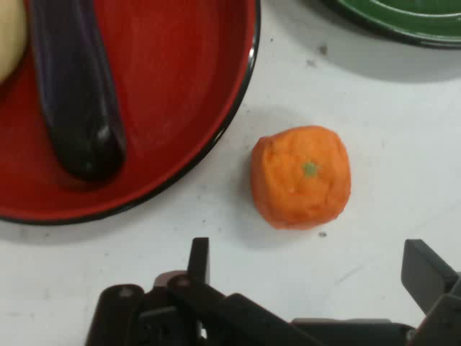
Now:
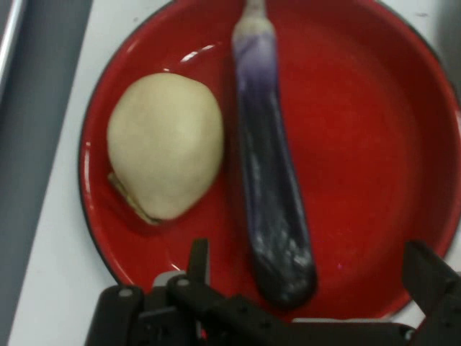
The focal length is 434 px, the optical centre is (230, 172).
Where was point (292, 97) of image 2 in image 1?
out of view
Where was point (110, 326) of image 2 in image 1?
on the gripper
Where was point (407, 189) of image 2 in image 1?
[216, 61]
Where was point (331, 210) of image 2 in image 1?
[145, 88]
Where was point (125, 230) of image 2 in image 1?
out of view
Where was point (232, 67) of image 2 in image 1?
out of view
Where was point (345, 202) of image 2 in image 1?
[158, 79]
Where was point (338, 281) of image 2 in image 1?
[153, 156]
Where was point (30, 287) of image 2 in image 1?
out of view
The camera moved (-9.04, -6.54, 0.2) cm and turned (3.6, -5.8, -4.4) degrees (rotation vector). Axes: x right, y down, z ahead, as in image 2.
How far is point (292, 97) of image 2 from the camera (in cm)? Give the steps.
Match in image 1: out of view, so can't triangulate
Estimated depth ≈ 30.8 cm
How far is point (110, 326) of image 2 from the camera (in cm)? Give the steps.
Match in image 1: it moves with the camera, so can't triangulate
Estimated depth ≈ 10.5 cm
